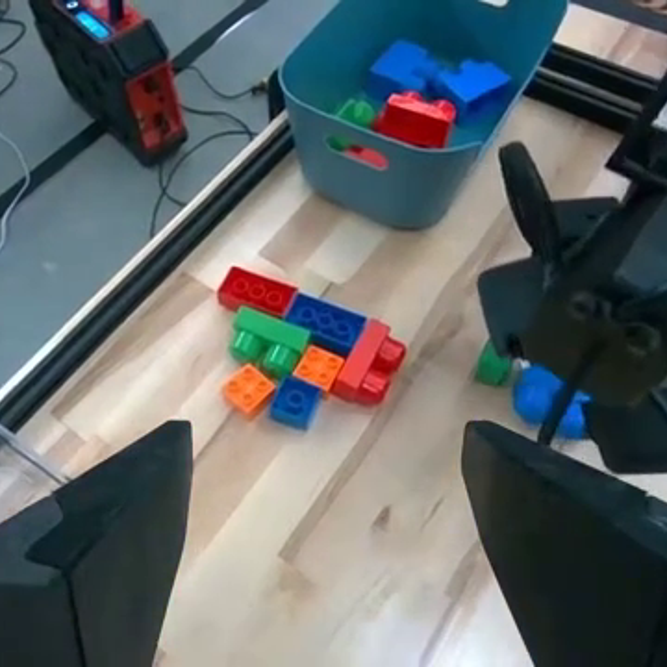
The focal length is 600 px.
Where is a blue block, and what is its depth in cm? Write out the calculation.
Pixel: (334, 325)
Endpoints: (290, 309), (358, 338)
Size in the image = √((358 - 290)² + (338 - 309)²) = 74 px
True size ≈ 6.2 cm
Depth = focal length × true size / size in the image = 600 × 6.2 / 74 = 50.3 cm
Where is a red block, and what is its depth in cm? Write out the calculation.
Pixel: (247, 288)
Endpoints: (222, 284), (288, 307)
Size in the image = √((288 - 222)² + (307 - 284)²) = 70 px
True size ≈ 6.3 cm
Depth = focal length × true size / size in the image = 600 × 6.3 / 70 = 54.0 cm
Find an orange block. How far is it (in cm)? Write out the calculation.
Pixel: (247, 390)
Endpoints: (232, 376), (266, 405)
Size in the image = √((266 - 232)² + (405 - 376)²) = 45 px
True size ≈ 3.6 cm
Depth = focal length × true size / size in the image = 600 × 3.6 / 45 = 48.0 cm
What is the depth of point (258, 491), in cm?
45.5
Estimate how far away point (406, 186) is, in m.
0.505
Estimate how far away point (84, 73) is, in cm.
170.7
